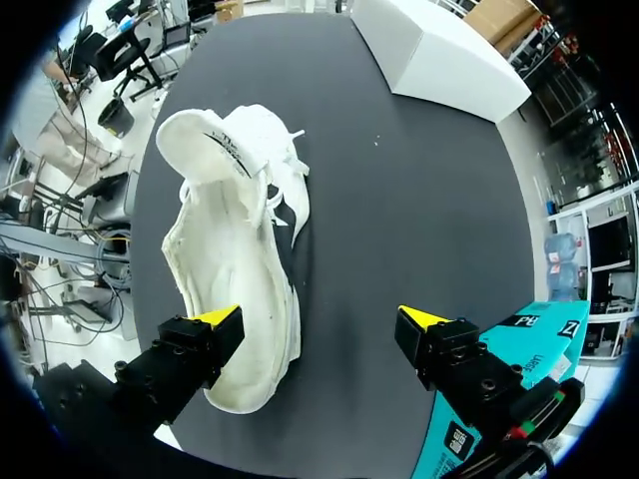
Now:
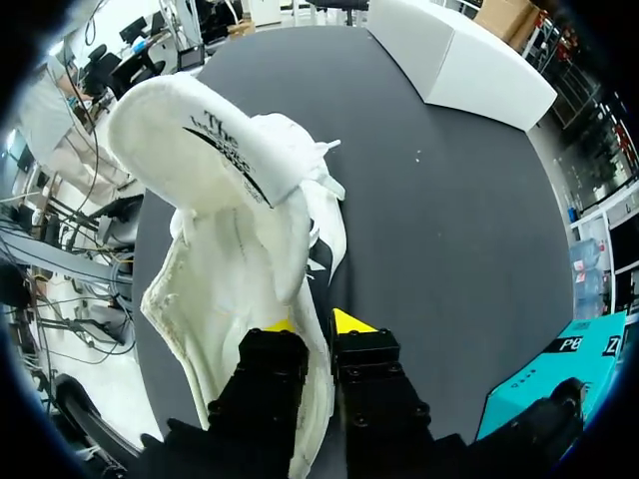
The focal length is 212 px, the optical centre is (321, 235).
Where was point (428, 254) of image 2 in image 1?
[380, 225]
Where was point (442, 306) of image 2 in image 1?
[393, 270]
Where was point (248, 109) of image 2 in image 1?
[232, 100]
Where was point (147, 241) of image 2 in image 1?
[141, 216]
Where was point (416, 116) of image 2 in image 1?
[383, 105]
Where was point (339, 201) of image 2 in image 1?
[305, 176]
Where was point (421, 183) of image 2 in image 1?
[379, 164]
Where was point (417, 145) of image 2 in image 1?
[381, 131]
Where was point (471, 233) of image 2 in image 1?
[423, 209]
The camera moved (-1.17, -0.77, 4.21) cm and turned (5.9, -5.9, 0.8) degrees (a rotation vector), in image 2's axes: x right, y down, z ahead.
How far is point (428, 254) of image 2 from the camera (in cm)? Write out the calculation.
Same point in image 1: (380, 225)
Lens distortion: too large to triangulate
Depth by eye ~ 18.3 cm
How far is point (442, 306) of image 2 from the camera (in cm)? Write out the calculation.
Same point in image 1: (393, 270)
Lens distortion: too large to triangulate
Depth by eye ~ 16.9 cm
